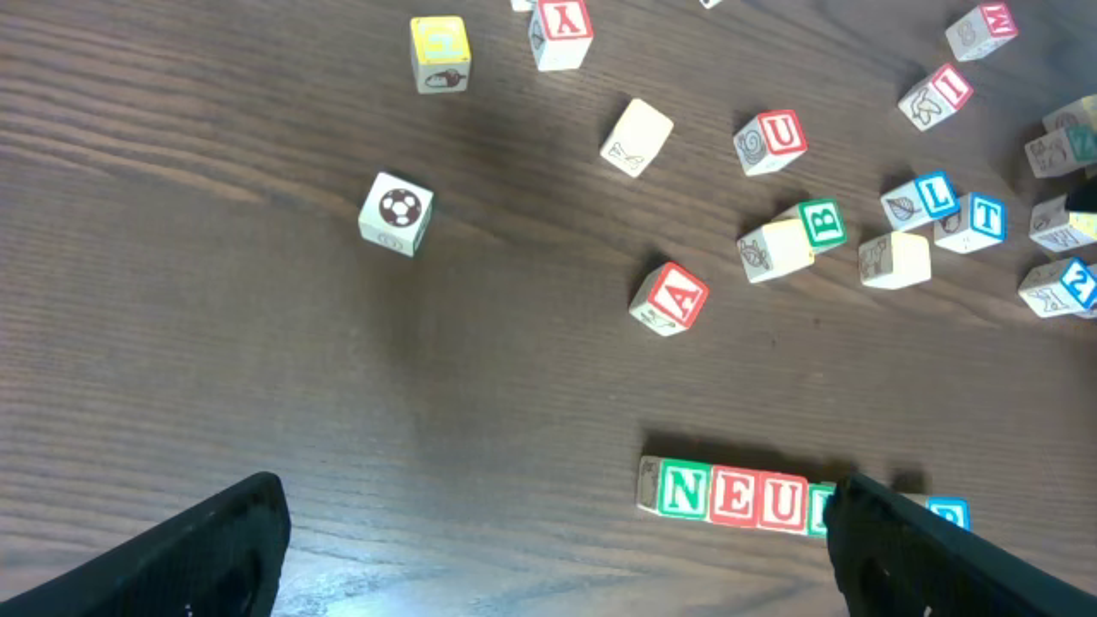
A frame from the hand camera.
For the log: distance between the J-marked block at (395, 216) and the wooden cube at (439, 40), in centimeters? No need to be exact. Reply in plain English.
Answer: The straight-line distance between the J-marked block at (395, 216) and the wooden cube at (439, 40) is 11 centimeters.
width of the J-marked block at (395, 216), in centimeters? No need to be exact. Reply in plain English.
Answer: To fit around the J-marked block at (395, 216), the fingers should spread 3 centimeters.
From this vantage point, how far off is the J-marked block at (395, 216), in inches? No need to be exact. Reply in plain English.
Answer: The distance between the lens and the J-marked block at (395, 216) is 11 inches.
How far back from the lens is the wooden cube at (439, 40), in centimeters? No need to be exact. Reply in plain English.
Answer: The camera sees the wooden cube at (439, 40) at a depth of 31 centimeters.
